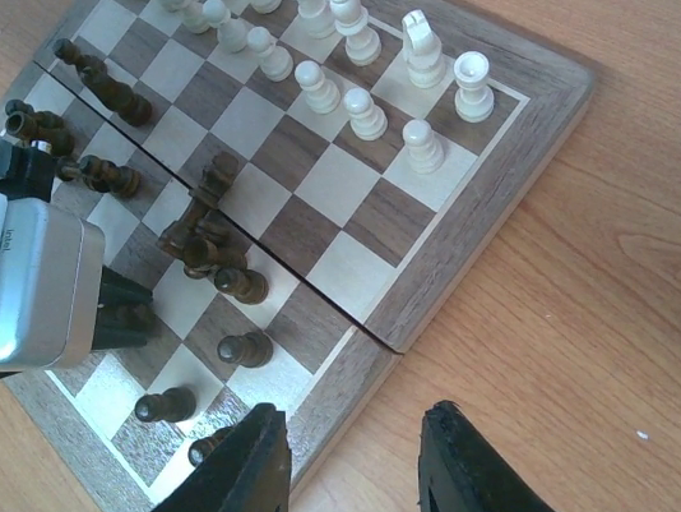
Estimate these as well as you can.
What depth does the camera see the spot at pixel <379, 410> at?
229 millimetres
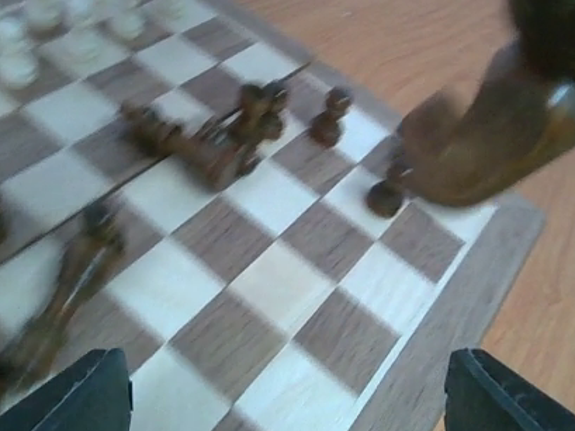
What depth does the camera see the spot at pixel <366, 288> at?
215 millimetres
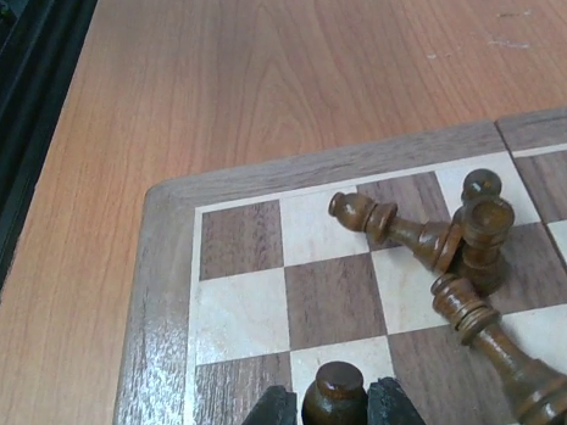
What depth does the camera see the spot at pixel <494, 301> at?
139 millimetres
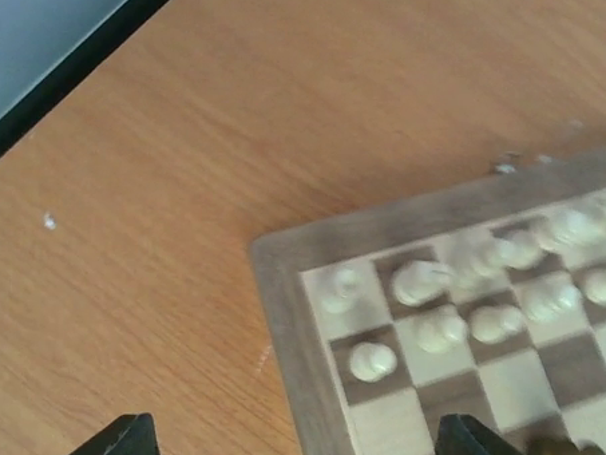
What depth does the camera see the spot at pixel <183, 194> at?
269 millimetres
